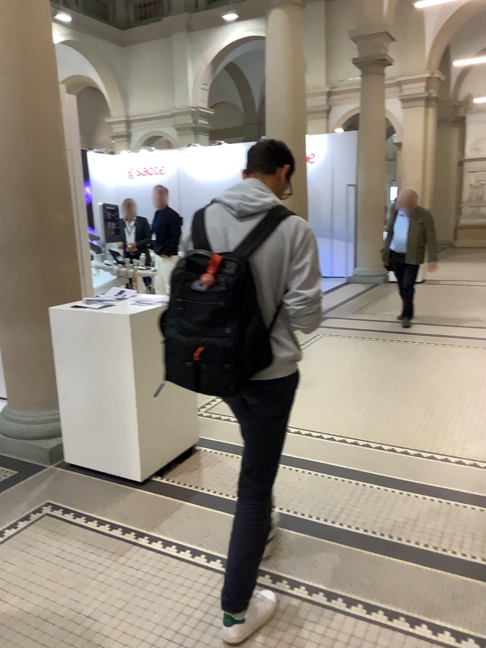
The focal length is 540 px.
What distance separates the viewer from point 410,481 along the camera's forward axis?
3.01 metres

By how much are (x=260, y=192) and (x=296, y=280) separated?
0.34 metres

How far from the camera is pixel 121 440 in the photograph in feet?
10.1

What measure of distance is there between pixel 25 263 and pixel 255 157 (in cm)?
197

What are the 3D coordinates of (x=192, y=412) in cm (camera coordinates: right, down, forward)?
(-33, 58, 348)

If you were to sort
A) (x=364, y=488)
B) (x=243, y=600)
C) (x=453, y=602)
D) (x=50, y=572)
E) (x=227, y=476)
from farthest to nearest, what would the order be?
(x=227, y=476)
(x=364, y=488)
(x=50, y=572)
(x=453, y=602)
(x=243, y=600)

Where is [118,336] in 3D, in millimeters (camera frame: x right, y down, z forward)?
(-681, 79, 2934)

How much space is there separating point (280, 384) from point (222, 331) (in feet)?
1.07

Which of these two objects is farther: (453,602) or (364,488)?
(364,488)

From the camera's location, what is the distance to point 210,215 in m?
1.80

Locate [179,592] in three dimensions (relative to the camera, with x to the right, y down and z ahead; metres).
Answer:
(-0.26, 1.10, 2.18)

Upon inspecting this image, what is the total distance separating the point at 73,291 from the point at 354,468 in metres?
2.08

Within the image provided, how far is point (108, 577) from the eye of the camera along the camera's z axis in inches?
90.1

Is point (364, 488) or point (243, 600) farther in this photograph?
point (364, 488)

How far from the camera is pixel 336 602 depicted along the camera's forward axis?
2.11 metres

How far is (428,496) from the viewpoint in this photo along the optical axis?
9.33 ft

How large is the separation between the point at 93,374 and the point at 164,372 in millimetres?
1464

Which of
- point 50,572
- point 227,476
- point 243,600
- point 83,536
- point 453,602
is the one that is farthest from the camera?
point 227,476

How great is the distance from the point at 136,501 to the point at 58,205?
6.10ft

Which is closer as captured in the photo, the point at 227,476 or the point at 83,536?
the point at 83,536

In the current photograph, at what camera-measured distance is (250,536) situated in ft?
6.20

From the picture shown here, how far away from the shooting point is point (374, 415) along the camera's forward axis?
3980mm

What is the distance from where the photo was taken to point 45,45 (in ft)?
10.5
